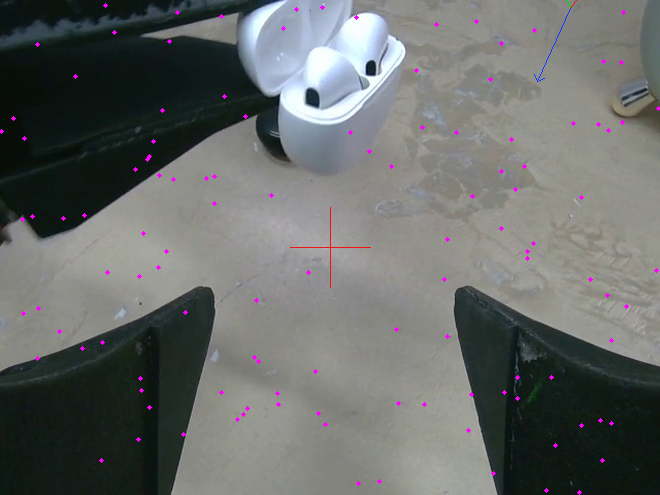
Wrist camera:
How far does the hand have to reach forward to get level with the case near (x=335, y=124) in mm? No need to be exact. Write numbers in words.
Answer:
Five millimetres
